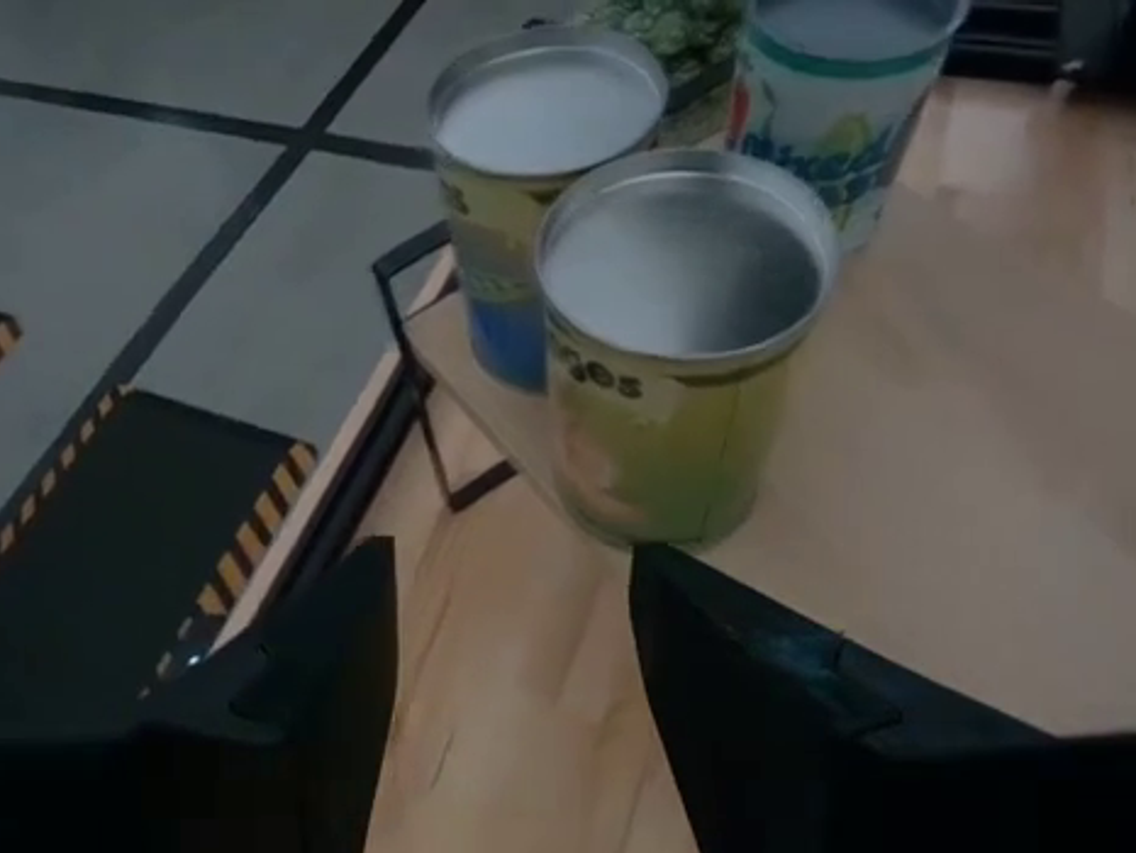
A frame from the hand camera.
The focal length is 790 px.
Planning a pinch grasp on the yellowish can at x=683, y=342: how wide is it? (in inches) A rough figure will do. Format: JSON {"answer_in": 2}
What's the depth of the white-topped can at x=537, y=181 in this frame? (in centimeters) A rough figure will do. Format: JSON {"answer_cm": 20}
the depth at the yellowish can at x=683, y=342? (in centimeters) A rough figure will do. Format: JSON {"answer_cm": 17}
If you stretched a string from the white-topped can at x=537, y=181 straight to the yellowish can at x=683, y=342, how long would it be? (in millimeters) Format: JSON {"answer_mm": 64}
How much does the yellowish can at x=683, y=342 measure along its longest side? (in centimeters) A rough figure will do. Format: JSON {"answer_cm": 11}
